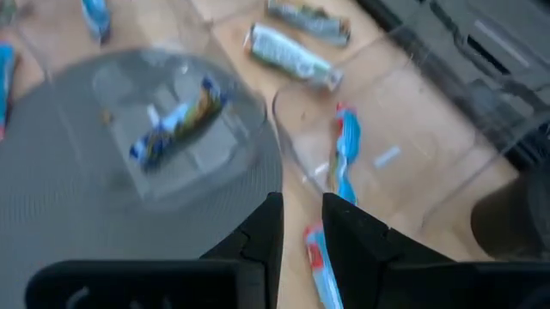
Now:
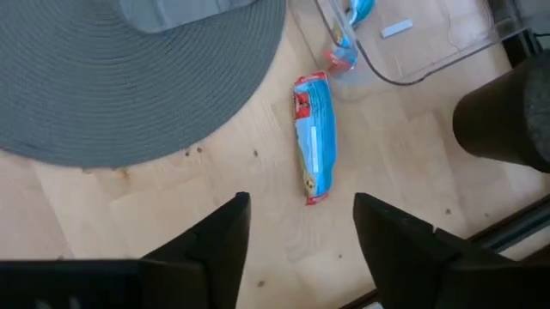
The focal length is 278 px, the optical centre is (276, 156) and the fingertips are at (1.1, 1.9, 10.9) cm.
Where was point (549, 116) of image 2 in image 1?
out of view
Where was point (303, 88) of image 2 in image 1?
[312, 239]
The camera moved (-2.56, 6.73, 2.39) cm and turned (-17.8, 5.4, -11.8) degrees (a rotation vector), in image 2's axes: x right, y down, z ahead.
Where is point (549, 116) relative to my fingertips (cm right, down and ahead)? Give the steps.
In image 1: out of view, so can't triangulate
Depth by eye ≈ 22.8 cm
Right of the camera ≈ 22.7 cm
Down from the camera ≈ -3.3 cm
From the fingertips = (right, down, depth) - fingertips = (22.7, -3.3, 22.8) - (1.1, 1.9, 10.9) = (21.6, -5.2, 11.9) cm
Between the fingers? no
